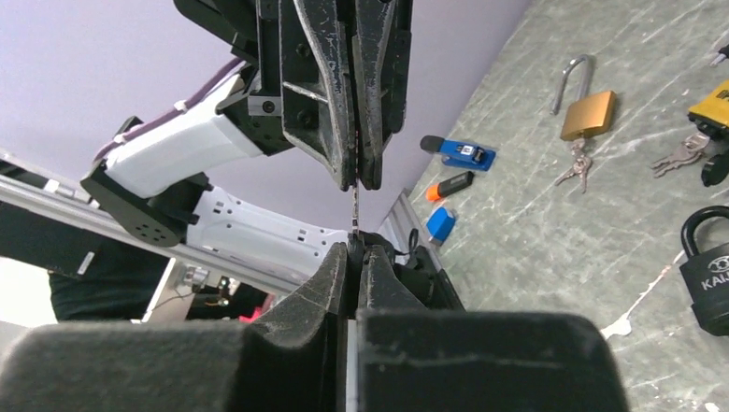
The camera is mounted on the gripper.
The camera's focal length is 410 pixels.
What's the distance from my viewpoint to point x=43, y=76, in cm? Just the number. 71.6
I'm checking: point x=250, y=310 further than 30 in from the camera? Yes
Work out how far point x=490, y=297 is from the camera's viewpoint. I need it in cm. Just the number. 48.4
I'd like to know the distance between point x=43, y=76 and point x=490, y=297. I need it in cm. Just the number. 82.1
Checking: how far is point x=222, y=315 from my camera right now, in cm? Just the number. 147.6
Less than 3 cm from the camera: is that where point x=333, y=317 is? No
